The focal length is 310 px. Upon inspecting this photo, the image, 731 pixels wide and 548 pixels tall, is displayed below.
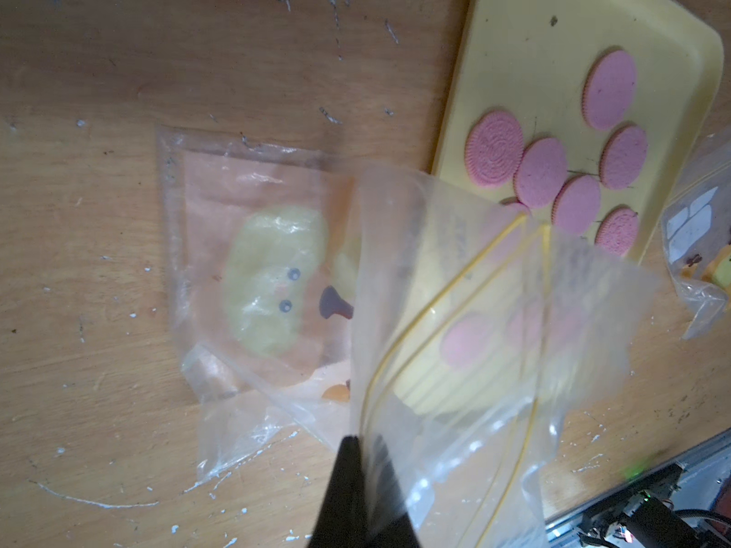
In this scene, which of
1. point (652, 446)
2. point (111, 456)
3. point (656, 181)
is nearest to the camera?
point (111, 456)

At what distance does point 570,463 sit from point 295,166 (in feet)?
1.545

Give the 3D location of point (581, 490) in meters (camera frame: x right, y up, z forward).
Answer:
(0.302, -0.284, 0.438)

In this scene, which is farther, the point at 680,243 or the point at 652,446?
the point at 652,446

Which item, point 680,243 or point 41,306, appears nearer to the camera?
point 41,306

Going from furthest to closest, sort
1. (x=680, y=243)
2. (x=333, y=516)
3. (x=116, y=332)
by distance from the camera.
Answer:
(x=680, y=243) > (x=116, y=332) > (x=333, y=516)

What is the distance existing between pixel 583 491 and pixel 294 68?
1.941 ft

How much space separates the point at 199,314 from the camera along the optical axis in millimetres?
169

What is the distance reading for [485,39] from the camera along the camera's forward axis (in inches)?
6.97

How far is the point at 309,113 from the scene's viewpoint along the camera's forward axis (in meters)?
0.157

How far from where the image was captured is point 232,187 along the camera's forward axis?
0.154 m

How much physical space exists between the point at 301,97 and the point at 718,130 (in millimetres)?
367

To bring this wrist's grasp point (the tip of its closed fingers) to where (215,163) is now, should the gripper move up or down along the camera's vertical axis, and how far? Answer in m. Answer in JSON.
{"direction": "up", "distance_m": 0.102}

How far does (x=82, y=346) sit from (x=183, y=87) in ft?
0.430

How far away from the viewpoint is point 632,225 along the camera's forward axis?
0.902 ft

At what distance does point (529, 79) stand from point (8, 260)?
289 millimetres

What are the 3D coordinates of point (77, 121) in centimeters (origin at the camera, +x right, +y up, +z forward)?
(-12.1, 6.0, 12.5)

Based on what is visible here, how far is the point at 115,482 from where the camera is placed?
0.600ft

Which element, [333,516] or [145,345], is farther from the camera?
[145,345]

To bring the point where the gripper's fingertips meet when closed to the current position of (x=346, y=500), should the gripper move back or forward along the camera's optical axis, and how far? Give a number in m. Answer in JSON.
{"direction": "back", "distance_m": 0.026}

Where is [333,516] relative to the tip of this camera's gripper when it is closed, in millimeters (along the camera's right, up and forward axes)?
(-4, 2, -29)

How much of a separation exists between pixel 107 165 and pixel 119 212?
0.065ft

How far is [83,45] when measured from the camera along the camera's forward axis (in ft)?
0.390

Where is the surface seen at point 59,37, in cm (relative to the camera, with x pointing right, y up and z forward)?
(-11.9, 8.6, 11.6)

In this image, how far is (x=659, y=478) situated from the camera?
1.629ft

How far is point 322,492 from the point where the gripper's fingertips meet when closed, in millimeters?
201

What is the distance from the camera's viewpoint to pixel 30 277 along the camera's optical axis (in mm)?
135
